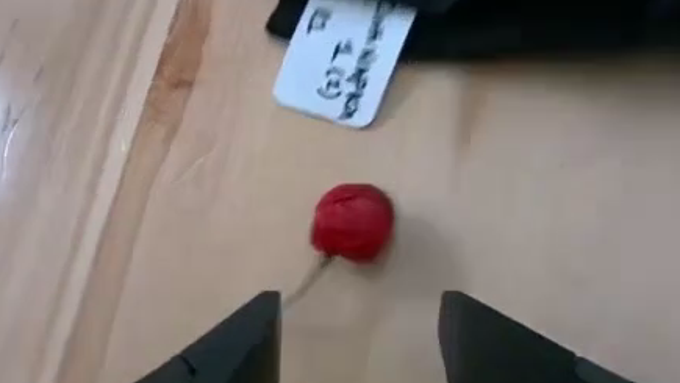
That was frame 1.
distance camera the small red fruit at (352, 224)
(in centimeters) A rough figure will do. 13 centimetres
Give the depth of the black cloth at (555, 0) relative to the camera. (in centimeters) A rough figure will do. 15 centimetres
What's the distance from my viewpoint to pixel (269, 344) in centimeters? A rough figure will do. 8 centimetres
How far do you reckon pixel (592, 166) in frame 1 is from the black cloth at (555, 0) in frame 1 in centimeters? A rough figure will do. 5 centimetres
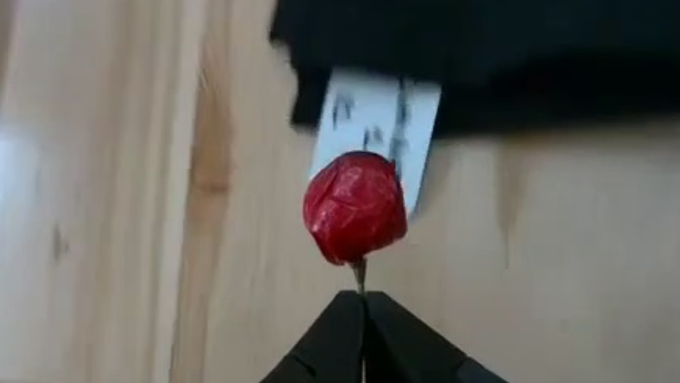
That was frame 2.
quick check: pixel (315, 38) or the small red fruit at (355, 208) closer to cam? the small red fruit at (355, 208)
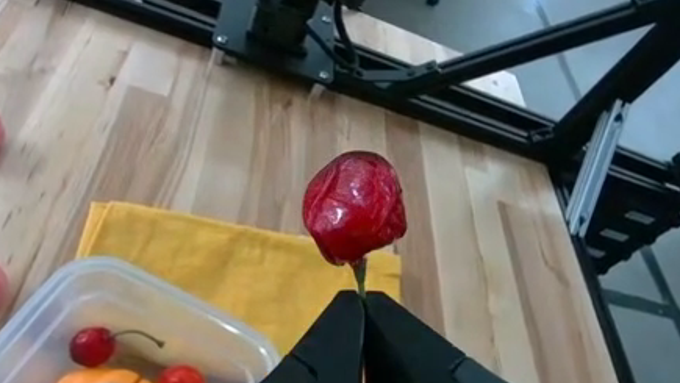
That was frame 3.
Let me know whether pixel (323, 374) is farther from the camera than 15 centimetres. no
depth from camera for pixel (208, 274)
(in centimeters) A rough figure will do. 35 centimetres
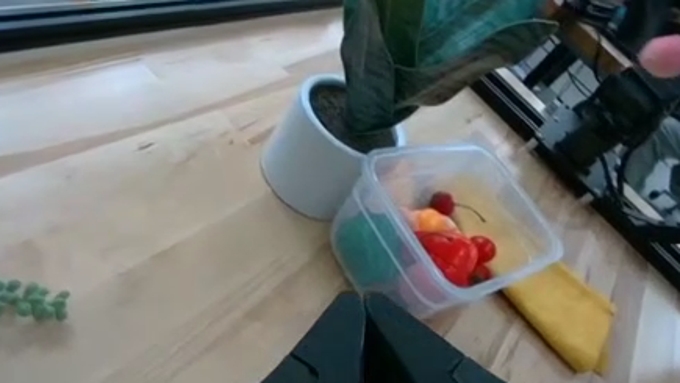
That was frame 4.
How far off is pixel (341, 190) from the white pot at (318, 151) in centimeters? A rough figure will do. 4 centimetres
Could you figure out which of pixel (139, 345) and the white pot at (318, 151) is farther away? the white pot at (318, 151)
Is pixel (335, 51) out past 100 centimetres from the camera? no
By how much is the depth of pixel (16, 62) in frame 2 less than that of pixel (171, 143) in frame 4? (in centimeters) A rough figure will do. 18 centimetres
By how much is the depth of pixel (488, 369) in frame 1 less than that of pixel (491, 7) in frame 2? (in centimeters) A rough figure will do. 8 centimetres
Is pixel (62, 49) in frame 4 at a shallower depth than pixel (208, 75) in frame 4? yes
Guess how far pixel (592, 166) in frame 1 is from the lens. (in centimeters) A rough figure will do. 15 centimetres
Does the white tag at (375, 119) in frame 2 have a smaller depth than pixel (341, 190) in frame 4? yes
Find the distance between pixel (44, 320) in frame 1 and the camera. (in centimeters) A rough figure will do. 15 centimetres
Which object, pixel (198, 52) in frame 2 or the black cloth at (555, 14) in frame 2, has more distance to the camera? pixel (198, 52) in frame 2
